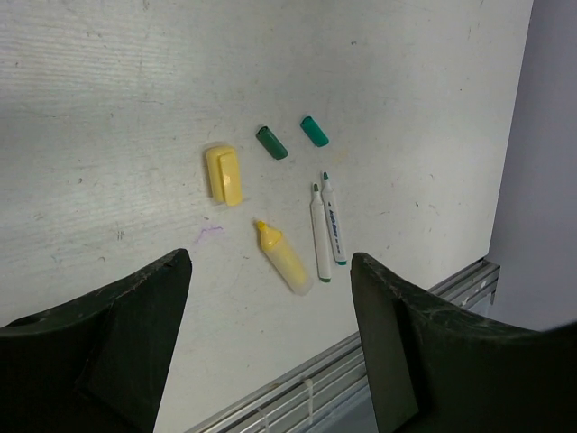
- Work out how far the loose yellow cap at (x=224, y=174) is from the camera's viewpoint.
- The depth is 26.5 centimeters.
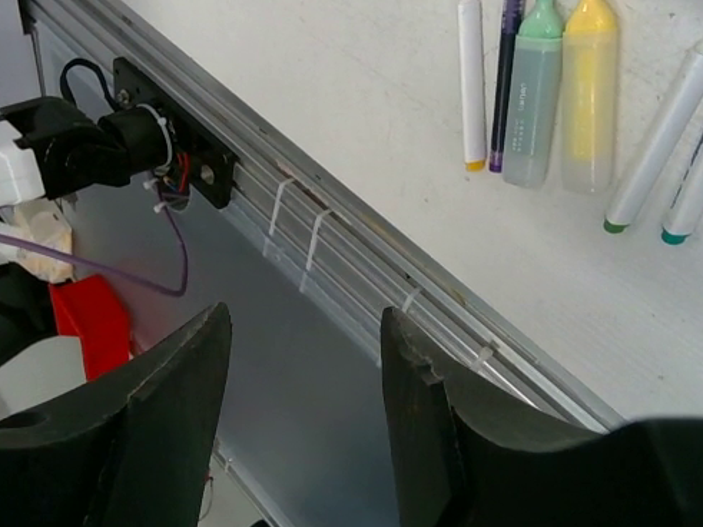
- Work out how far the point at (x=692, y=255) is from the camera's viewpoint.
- The depth is 27.8 centimeters.
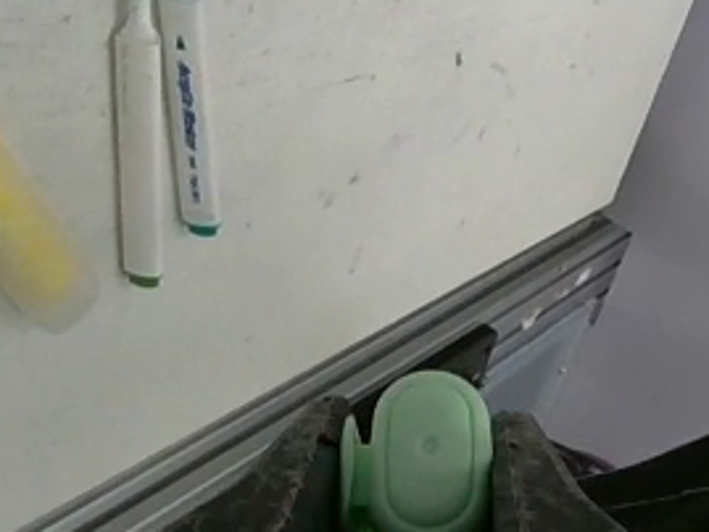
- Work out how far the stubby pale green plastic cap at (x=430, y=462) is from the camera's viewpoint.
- The depth is 12.3 centimeters.
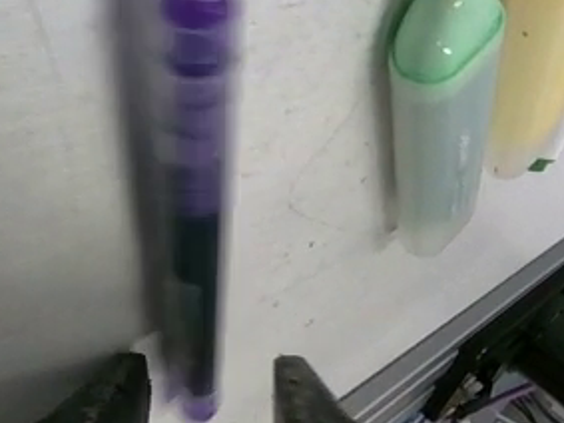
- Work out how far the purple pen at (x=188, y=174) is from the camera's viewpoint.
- The depth is 11.8 centimeters.
